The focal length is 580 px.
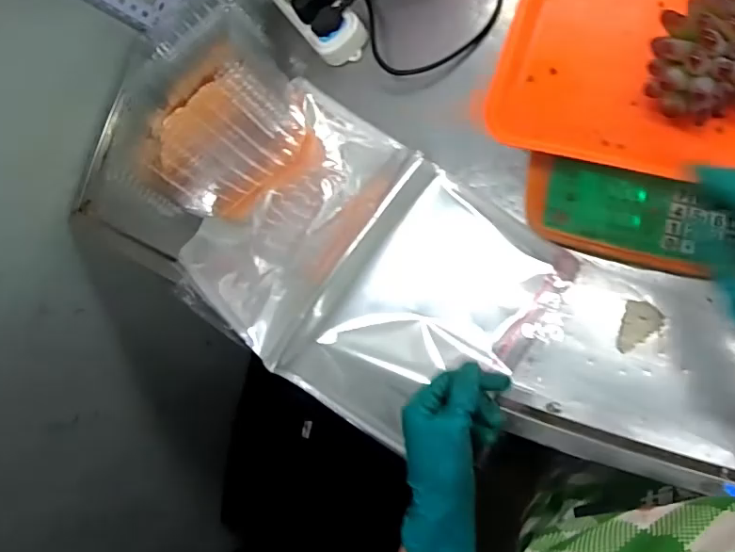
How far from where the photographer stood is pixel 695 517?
0.732 feet

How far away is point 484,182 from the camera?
53.5 centimetres

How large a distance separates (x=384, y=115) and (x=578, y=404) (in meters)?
0.347

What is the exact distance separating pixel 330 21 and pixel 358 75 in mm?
70

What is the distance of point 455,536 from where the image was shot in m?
0.369

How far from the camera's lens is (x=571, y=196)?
0.440 m

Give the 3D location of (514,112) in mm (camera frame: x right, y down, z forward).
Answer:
(105, -122, 410)

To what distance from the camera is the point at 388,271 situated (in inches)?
21.30

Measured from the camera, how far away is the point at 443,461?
38.0 cm

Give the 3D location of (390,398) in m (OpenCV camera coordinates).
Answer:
(0.019, 0.112, 0.534)

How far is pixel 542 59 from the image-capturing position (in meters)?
0.412

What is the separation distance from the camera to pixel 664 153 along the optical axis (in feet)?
1.187

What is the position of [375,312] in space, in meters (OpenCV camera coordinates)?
(0.007, 0.034, 0.543)

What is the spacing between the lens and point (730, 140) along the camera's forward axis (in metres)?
0.345

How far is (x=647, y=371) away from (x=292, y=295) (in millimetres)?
342
